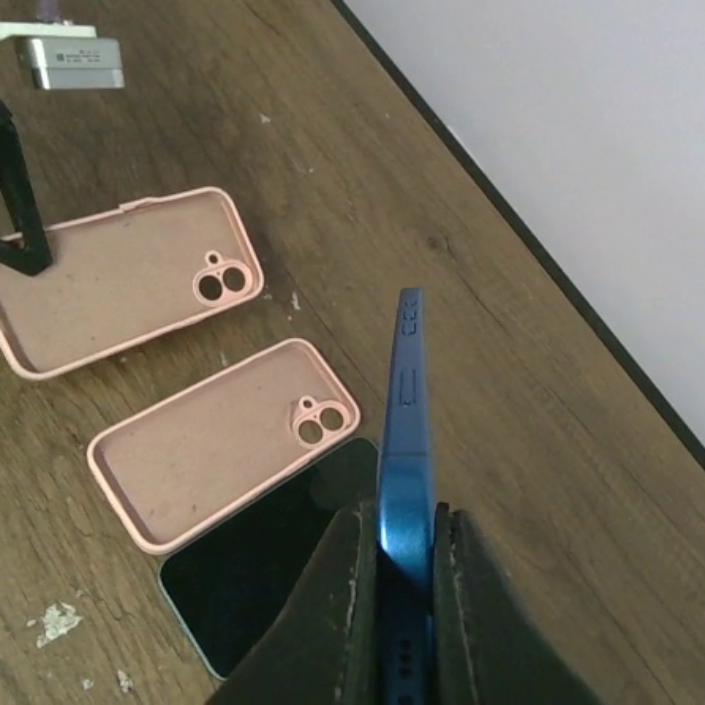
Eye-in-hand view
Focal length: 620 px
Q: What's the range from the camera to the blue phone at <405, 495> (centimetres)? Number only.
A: 8.5
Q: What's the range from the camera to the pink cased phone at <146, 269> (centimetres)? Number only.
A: 37.0
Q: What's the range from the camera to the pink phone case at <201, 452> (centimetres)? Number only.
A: 35.8
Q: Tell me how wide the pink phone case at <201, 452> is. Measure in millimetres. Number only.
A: 78
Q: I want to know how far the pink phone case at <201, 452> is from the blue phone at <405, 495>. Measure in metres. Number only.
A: 0.302
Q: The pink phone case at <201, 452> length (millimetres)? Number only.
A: 153
